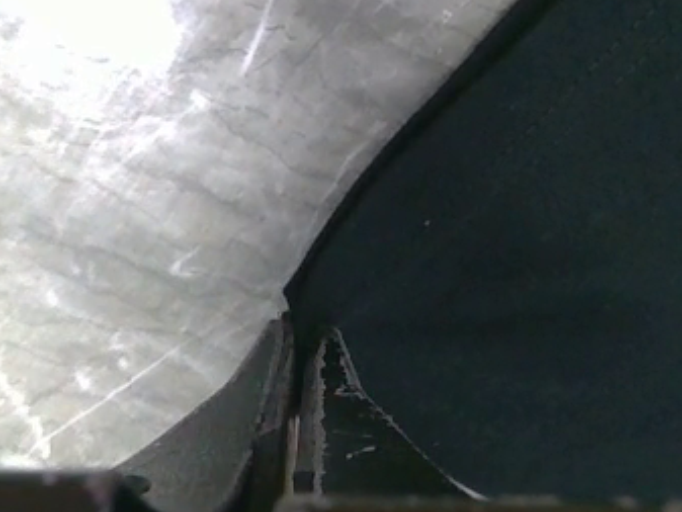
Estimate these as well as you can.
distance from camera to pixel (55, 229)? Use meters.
Its depth is about 0.146 m.
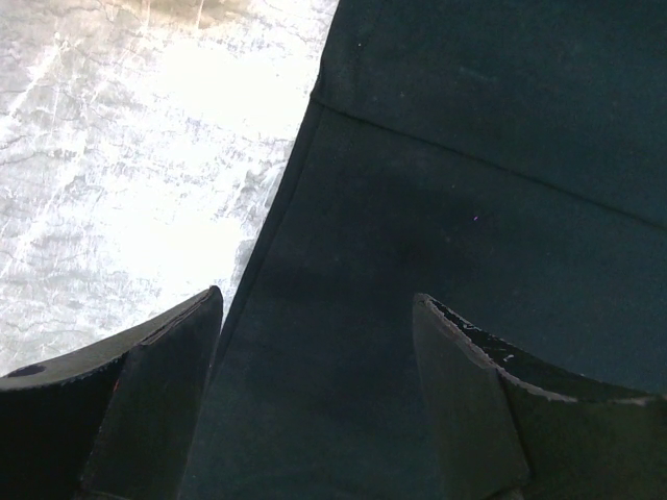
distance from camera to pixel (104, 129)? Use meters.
Its depth is about 0.195 m.
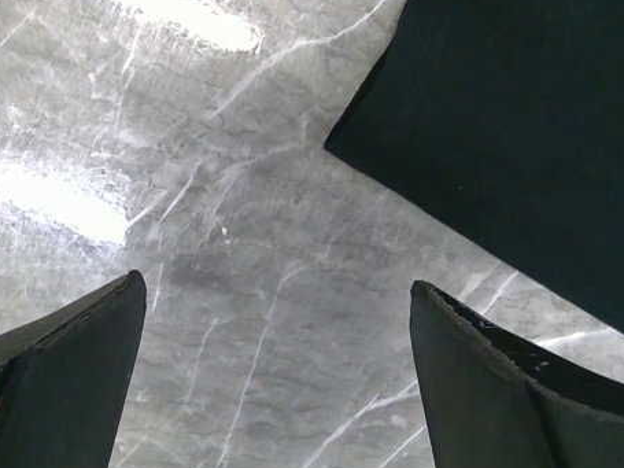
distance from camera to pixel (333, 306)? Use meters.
Its depth is about 0.227 m.
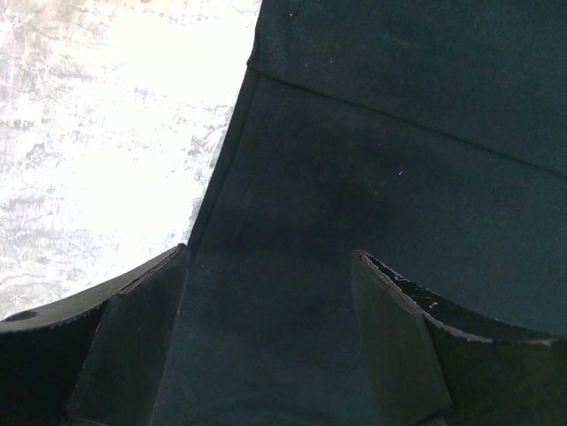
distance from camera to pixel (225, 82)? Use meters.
Its depth is about 0.185 m.
